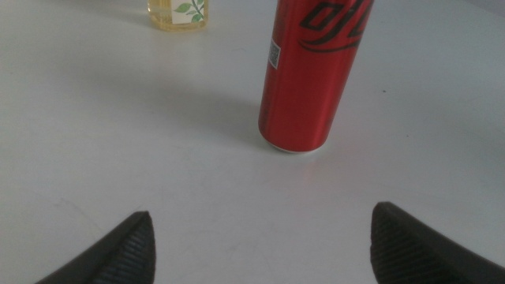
Which way should you move, and how far in each direction, so you point directly at the can located at (309,72)?
Answer: right by 3.2 centimetres, up by 2.9 centimetres
how far ahead of the gripper tips is the can located at (309,72) along its axis
Answer: 12.7 centimetres
